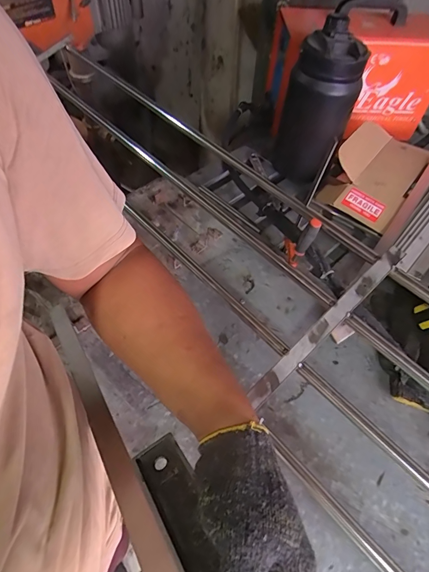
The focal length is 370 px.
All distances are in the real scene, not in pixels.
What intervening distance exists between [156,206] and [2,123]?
0.536 m

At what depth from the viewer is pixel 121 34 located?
49.26 inches

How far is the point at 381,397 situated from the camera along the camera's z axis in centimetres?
54.8

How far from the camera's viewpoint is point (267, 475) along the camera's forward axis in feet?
0.868

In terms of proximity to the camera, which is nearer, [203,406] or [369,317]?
[203,406]

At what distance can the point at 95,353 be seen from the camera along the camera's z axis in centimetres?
56.8

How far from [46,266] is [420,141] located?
93.9 centimetres

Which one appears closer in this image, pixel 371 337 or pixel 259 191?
pixel 371 337

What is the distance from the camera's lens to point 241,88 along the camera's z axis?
1321 millimetres

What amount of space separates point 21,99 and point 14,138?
25mm

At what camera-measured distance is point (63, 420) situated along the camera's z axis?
13.14 inches

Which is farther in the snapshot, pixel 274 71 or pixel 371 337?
pixel 274 71

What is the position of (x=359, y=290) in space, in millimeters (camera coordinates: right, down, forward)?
(209, 7, 532)

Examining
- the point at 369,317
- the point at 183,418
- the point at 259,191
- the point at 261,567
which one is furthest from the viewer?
the point at 259,191

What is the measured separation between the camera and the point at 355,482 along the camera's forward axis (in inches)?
19.01

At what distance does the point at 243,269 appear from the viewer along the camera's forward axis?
676 mm

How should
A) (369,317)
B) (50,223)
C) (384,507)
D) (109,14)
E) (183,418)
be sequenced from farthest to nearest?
(109,14) → (369,317) → (384,507) → (183,418) → (50,223)

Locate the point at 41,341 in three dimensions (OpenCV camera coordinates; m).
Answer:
(-0.172, 0.055, 0.368)

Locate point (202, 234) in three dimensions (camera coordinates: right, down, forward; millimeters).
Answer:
(-23, -100, 709)

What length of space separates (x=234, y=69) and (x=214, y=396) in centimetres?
135.9

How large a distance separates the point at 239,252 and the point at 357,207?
0.247 metres

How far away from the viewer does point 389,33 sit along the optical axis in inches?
28.82

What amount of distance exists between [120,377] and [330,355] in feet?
1.083
